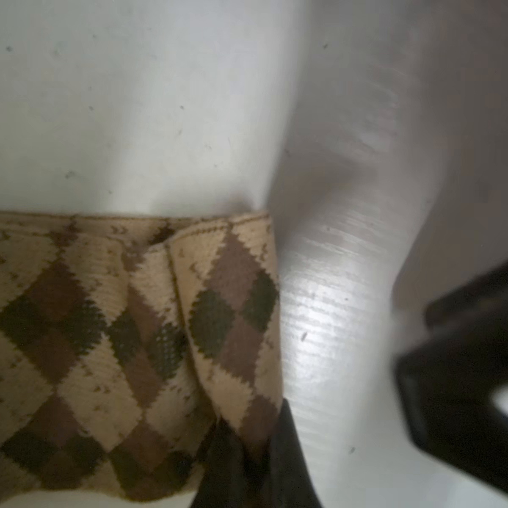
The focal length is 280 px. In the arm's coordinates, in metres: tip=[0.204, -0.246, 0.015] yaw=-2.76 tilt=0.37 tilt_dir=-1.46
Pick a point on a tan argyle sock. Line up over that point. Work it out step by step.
Tan argyle sock: at (58, 346)
Going straight down, the gripper lands at: (254, 417)
Error right in the image ≈ -0.059 m
Error up in the image ≈ 0.026 m
Image right, in the arm's axes = (cos(yaw), sin(yaw)) = (cos(-2.76), sin(-2.76)) = (-0.928, -0.372)
Image up, in the arm's axes = (-sin(yaw), cos(yaw)) = (0.372, -0.928)
Move = error right × image right + error up × image up = -0.059 × (-0.928, -0.372) + 0.026 × (0.372, -0.928) = (0.064, -0.002) m
Goal = tip + move = (0.204, -0.246) + (0.064, -0.002) = (0.268, -0.248) m
Distance to move = √(0.064² + (-0.002)²) = 0.064 m
Lined up before moving (within 0.02 m)? 0.064 ≥ 0.02, so no
